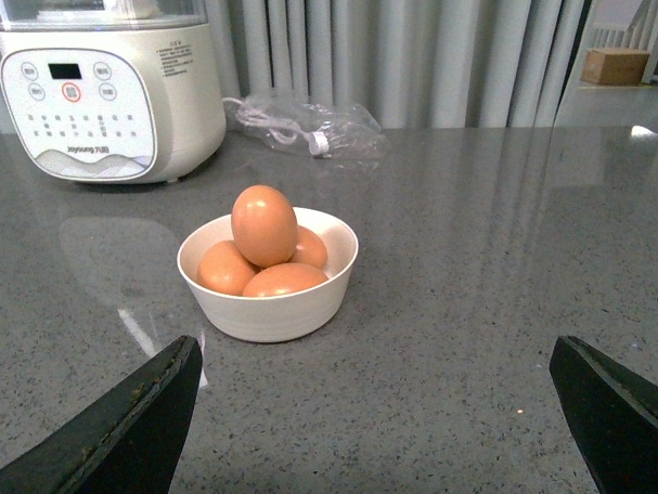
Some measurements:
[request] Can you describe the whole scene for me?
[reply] A white bowl holding several brown eggs sits on a dark grey speckled tabletop. Behind it are a cream-coloured kitchen appliance with a control panel and a crumpled clear plastic bag, with pale curtains in the background. Two dark gripper fingers reach in from the lower corners.
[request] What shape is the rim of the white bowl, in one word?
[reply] Round
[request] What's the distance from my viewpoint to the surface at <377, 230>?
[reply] 15.9 inches
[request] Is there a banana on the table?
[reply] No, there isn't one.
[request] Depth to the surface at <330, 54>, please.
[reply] 26.6 inches
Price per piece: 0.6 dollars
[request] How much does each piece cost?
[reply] 0.6 dollars
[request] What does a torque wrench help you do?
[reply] It helps you tighten a bolt or nut to a set amount of torque.
